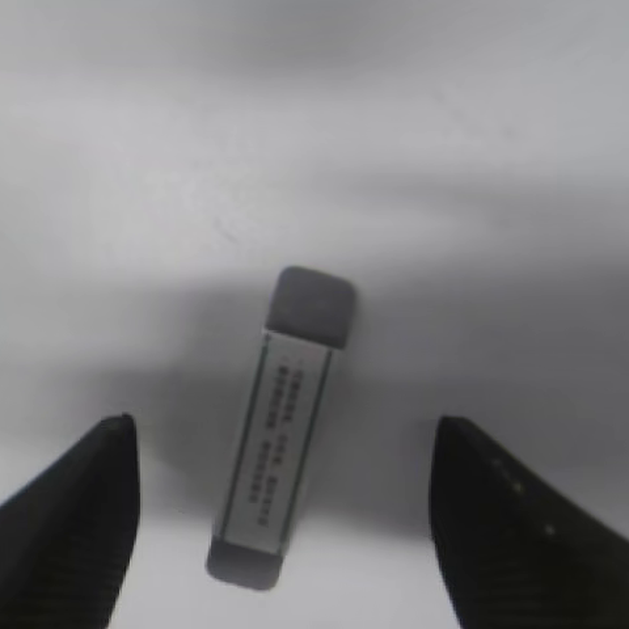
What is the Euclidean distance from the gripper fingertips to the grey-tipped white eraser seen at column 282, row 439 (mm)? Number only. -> 7
